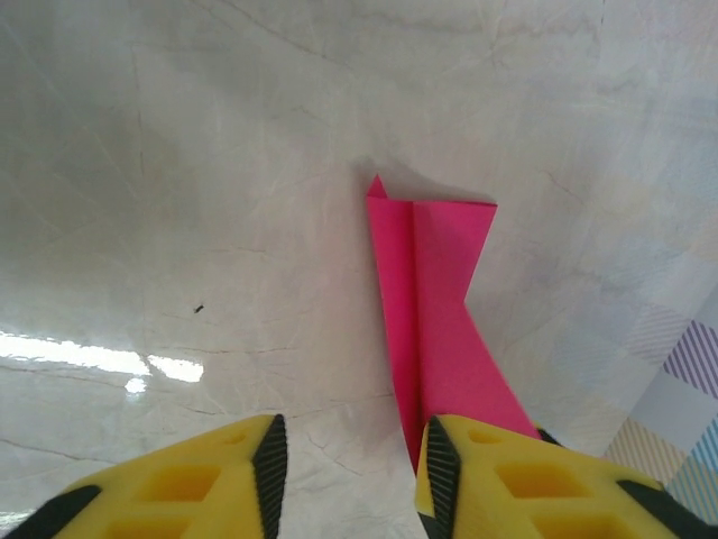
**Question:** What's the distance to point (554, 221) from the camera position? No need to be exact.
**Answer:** Maybe 23 cm.

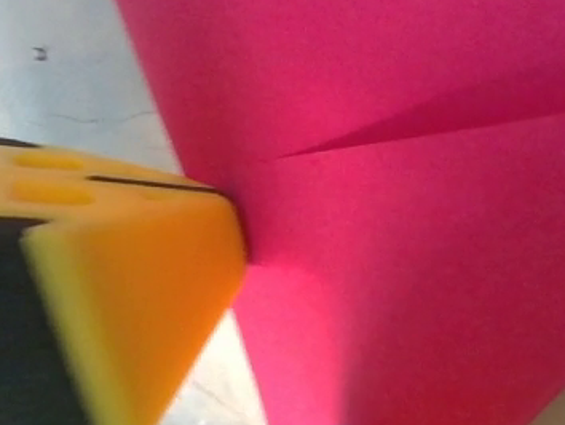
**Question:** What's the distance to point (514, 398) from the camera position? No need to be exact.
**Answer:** Maybe 7 cm.

